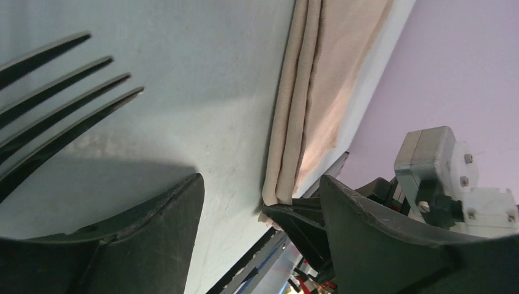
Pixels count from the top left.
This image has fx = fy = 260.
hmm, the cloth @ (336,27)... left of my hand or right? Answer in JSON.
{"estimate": "right"}
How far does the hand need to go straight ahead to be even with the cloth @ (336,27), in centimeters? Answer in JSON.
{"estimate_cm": 14.2}
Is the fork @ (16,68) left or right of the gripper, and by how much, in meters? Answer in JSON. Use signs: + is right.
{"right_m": -0.057}
